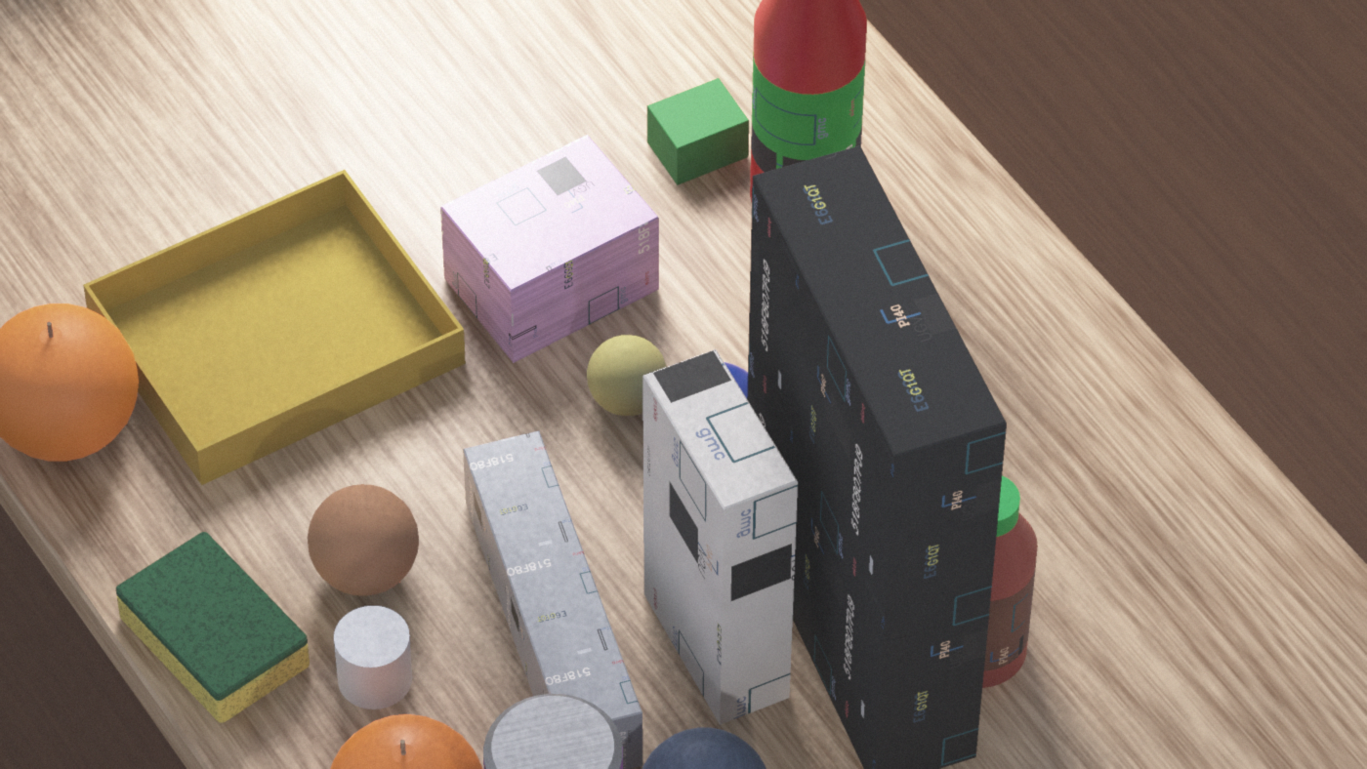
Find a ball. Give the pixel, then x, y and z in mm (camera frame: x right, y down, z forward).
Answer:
(622, 373), at (-32, -6, 2512)

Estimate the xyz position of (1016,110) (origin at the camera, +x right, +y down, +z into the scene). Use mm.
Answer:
(273, -225, 3933)

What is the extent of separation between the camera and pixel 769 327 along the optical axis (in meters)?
2.337

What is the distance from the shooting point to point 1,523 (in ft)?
12.027

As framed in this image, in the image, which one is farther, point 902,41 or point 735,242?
point 902,41

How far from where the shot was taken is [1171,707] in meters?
2.428

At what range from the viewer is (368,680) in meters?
2.406

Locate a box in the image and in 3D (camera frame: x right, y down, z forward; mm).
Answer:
(550, 248), at (-70, -72, 2536)

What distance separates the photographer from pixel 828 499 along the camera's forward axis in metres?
2.320

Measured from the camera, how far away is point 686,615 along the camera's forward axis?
2406mm

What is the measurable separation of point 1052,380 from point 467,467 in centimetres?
32.4

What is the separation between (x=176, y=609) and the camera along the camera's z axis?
2.431m

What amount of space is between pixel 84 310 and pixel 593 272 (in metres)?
0.270

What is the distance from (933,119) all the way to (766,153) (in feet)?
0.440

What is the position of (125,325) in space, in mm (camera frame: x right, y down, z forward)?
(-300, -32, 2577)

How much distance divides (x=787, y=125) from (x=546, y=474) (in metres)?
0.243

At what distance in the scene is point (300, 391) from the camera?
2.549 meters

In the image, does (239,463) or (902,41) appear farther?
(902,41)

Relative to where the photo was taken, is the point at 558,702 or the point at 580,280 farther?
the point at 580,280
